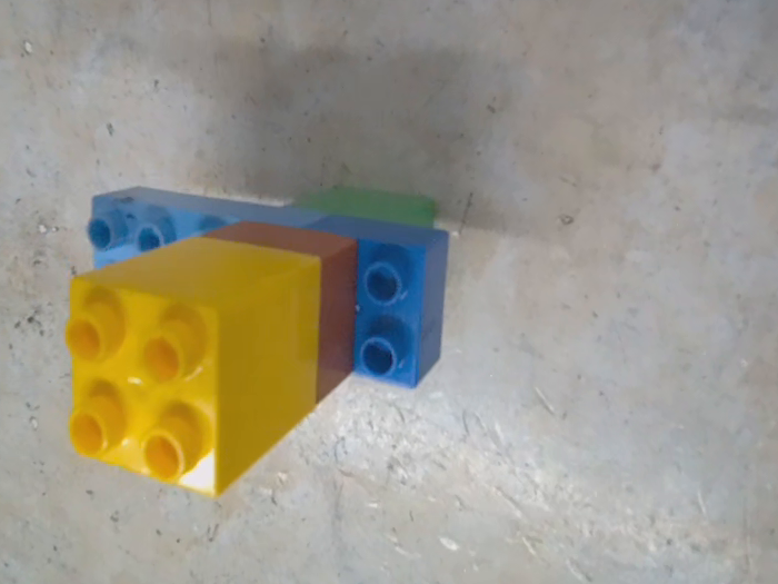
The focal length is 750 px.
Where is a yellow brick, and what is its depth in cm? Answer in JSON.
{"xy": [195, 323], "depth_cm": 12.4}
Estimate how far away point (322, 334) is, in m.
0.158
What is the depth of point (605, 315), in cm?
21.0
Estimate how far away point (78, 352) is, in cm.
13.2
